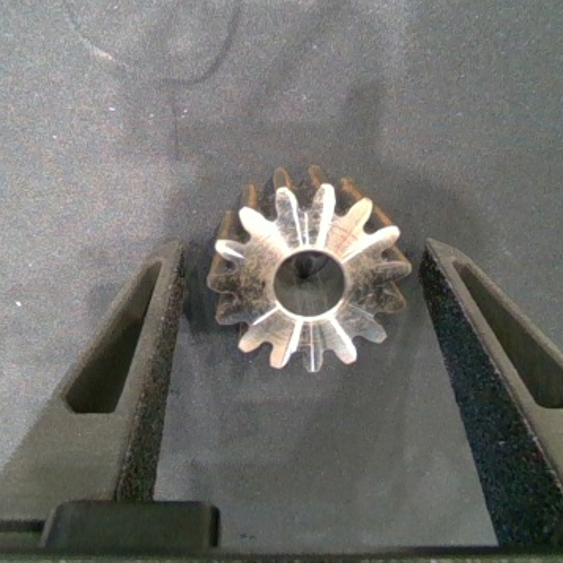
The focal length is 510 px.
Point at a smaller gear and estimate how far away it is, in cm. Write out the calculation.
Location: (305, 272)
Endpoints: (240, 208), (372, 341)
Size in pixels = √((372 − 240)² + (341 − 208)²) = 187 px
Real size ≈ 4.0 cm
Depth = focal length × real size ÷ size in pixels = 510 × 4.0 ÷ 187 = 10.9 cm
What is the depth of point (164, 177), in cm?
12.3
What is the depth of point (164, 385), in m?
0.096
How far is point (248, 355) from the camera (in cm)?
14.1
